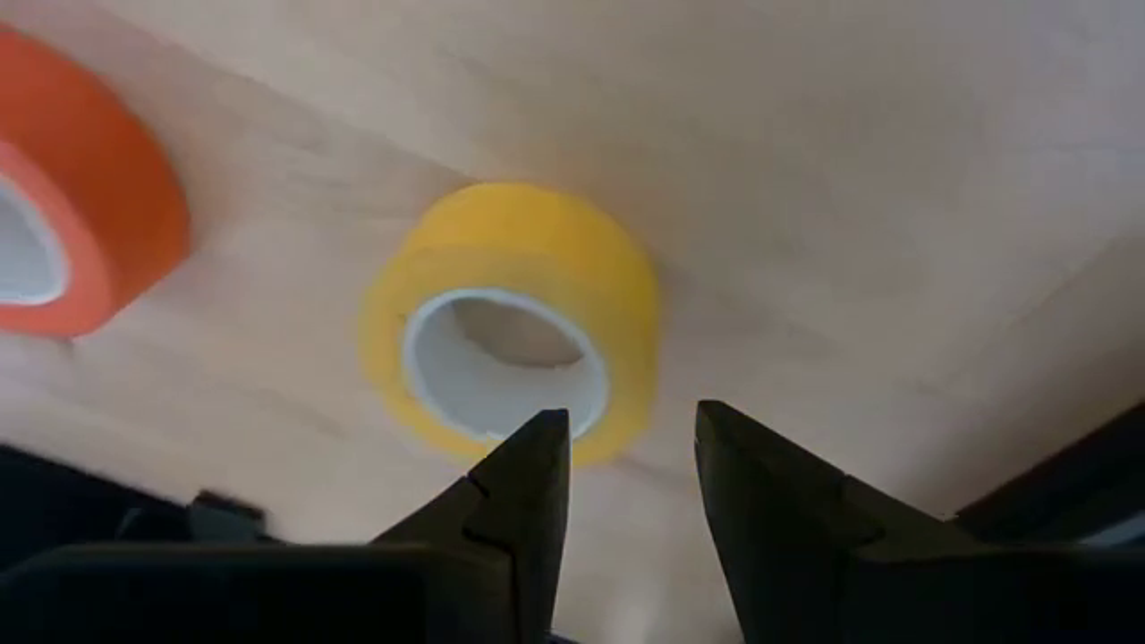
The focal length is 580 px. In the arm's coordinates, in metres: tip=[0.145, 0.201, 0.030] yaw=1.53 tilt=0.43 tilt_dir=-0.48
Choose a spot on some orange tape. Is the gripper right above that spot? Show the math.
Orange tape: pixel (72, 213)
Where the gripper would land: (636, 392)
Error right in the image ~ -0.109 m
Error up in the image ~ 0.031 m
Image right, in the arm's axes = (cos(yaw), sin(yaw)) = (cos(1.53), sin(1.53)) = (0.041, 0.999)
Image up, in the arm's axes = (-sin(yaw), cos(yaw)) = (-0.999, 0.041)
Move = error right * image right + error up * image up = -0.109 * (0.041, 0.999) + 0.031 * (-0.999, 0.041) = (-0.035, -0.108) m
Goal = tip + move = (0.145, 0.201) + (-0.035, -0.108) = (0.110, 0.093) m
Distance to move = sqrt((-0.035)**2 + (-0.108)**2) = 0.114 m
Lined up (within 0.02 m)? 0.114 >= 0.02, so no
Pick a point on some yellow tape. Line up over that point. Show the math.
Yellow tape: pixel (510, 322)
Where the gripper would land: (636, 392)
Error right in the image ~ -0.033 m
Error up in the image ~ -0.006 m (as if seen from straight overhead; perspective puts the point's pixel above the landing spot)
Image right, in the arm's axes = (cos(yaw), sin(yaw)) = (cos(1.53), sin(1.53)) = (0.041, 0.999)
Image up, in the arm's axes = (-sin(yaw), cos(yaw)) = (-0.999, 0.041)
Move = error right * image right + error up * image up = -0.033 * (0.041, 0.999) + (-0.006) * (-0.999, 0.041) = (0.005, -0.033) m
Goal = tip + move = (0.145, 0.201) + (0.005, -0.033) = (0.150, 0.168) m
Distance to move = sqrt(0.005**2 + (-0.033)**2) = 0.033 m
Already lined up (within 0.02 m)? 0.033 >= 0.02, so no
